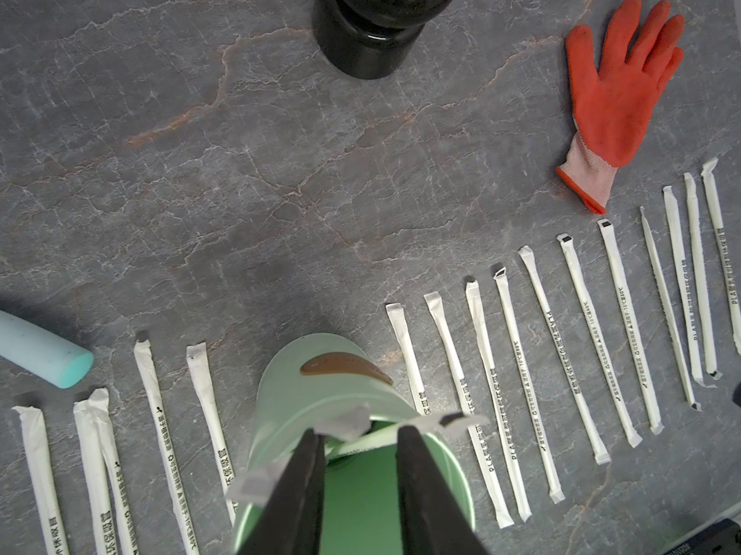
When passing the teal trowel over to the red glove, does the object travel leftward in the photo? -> No
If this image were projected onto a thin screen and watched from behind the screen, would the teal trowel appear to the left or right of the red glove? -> Right
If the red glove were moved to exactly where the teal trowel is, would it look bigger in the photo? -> Yes
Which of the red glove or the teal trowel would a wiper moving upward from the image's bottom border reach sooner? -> The teal trowel
